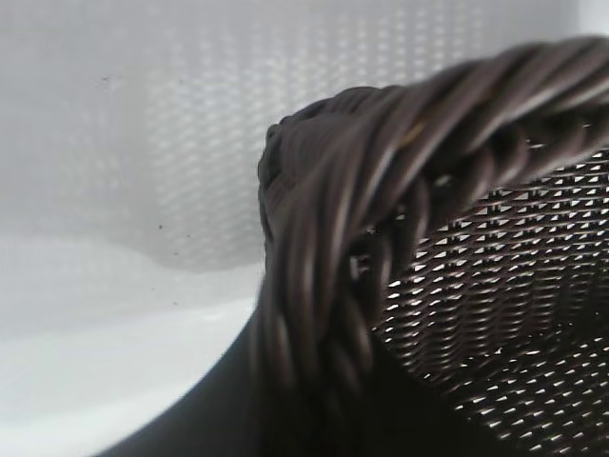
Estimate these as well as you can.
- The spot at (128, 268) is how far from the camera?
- The camera is 217 millimetres from the spot at (128, 268).
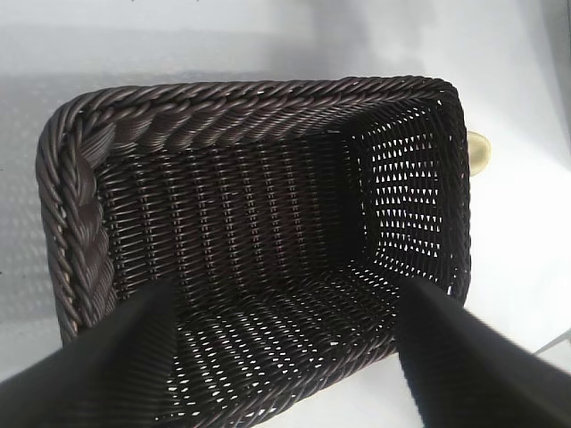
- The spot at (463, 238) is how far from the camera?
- The camera is 329 millimetres from the spot at (463, 238).
